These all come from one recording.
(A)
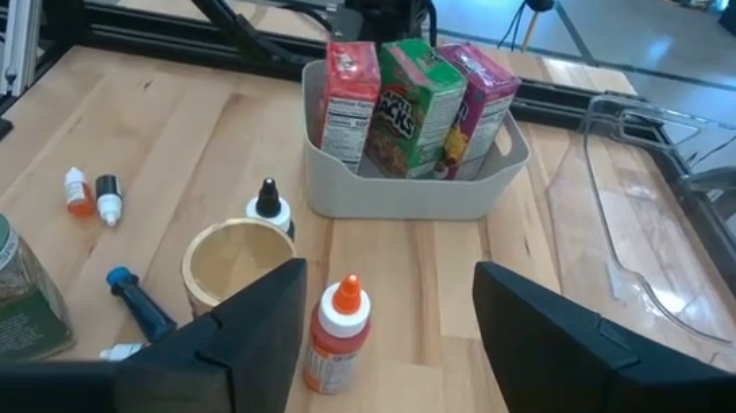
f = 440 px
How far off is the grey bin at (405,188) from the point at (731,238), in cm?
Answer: It's about 35.1 centimetres.
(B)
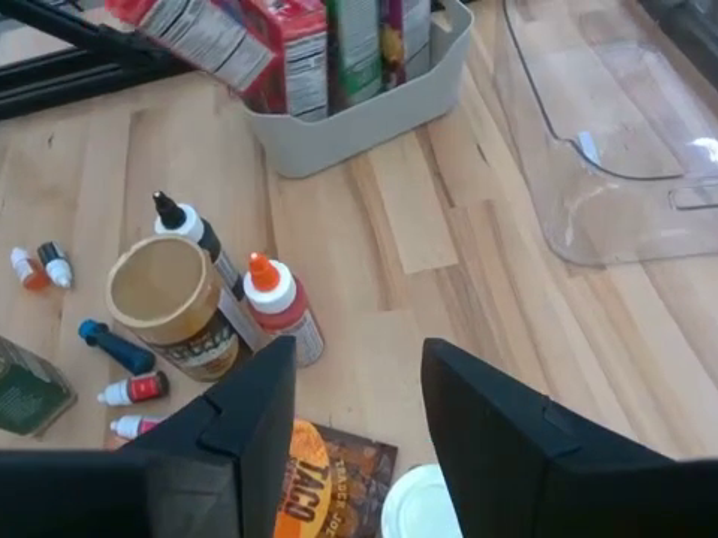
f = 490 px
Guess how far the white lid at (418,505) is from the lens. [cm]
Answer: I'd estimate 19.2 centimetres.
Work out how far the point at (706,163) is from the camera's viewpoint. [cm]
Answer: It's about 39.3 centimetres away.
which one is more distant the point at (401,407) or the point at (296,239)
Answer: It would be the point at (296,239).
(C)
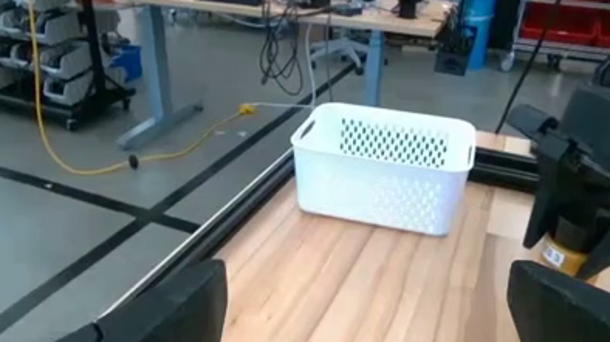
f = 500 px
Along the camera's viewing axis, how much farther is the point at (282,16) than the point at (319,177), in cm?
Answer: 146.2 centimetres, approximately.
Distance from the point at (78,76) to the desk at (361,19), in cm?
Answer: roughly 167.2 centimetres
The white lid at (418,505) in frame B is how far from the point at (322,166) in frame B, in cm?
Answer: roughly 30.2 centimetres
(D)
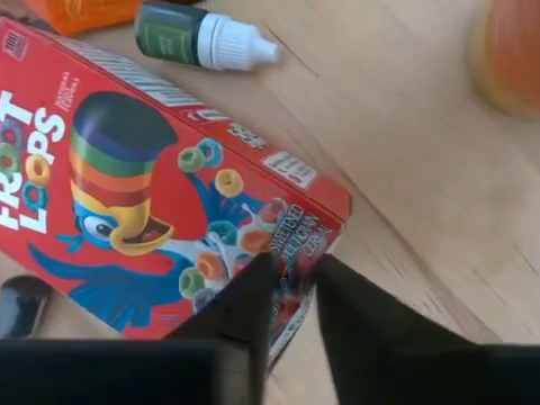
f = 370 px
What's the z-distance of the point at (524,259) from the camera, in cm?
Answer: 11.7 centimetres, roughly.
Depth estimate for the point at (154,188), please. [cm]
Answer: It's 10.4 centimetres away.
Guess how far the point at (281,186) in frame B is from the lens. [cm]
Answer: That's 42.4 centimetres.
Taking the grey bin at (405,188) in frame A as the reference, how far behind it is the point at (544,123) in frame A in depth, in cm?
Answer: Around 18.4 centimetres deeper.
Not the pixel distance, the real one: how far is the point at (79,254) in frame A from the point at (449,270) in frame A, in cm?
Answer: It comes to 29.8 centimetres.
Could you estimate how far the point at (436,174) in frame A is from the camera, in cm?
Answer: Somewhere near 42.9 centimetres.
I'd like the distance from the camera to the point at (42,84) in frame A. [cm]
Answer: It's 45.0 centimetres away.
